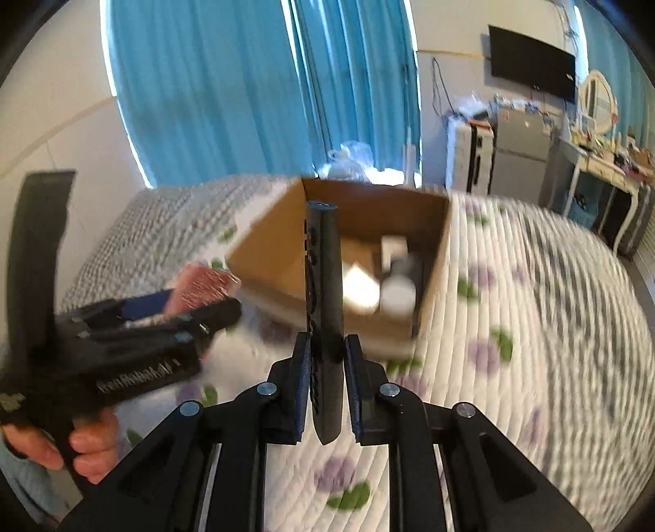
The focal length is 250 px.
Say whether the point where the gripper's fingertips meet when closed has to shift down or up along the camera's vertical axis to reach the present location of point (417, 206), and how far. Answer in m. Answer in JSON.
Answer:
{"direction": "up", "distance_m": 0.129}

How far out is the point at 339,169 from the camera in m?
1.517

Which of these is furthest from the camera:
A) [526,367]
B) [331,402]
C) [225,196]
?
[225,196]

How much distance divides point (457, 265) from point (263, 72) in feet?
5.746

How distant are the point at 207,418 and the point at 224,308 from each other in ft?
0.287

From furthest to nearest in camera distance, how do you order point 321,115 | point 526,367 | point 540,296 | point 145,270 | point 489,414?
point 321,115
point 145,270
point 540,296
point 526,367
point 489,414

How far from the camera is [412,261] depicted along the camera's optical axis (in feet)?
0.991

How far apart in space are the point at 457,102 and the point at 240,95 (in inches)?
59.68

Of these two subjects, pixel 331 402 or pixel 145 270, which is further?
pixel 145 270

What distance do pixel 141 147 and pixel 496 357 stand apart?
1321mm

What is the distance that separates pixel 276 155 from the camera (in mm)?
1630

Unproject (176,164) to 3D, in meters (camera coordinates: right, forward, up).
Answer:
(-0.746, 1.001, 0.547)

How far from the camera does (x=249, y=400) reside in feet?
0.233

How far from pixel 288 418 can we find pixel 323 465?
0.712ft

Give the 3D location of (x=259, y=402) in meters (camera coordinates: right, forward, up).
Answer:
(-0.021, 0.071, -0.040)

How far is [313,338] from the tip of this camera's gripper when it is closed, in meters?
0.020

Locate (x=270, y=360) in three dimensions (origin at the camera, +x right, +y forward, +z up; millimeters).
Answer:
(-73, 309, -111)

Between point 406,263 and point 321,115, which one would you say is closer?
point 406,263

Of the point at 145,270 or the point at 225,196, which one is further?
the point at 225,196

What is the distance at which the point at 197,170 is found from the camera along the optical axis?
1.121m

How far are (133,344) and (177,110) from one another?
1326 millimetres

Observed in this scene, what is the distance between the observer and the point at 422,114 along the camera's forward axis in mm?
1585

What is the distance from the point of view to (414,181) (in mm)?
2026

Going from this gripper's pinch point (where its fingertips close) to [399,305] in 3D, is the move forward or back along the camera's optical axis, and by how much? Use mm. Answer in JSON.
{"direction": "forward", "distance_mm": 84}

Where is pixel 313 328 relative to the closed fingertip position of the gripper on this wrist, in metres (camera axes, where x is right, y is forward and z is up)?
(-0.007, -0.017, 0.012)

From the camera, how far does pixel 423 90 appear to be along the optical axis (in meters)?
1.440

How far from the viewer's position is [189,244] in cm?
44.5
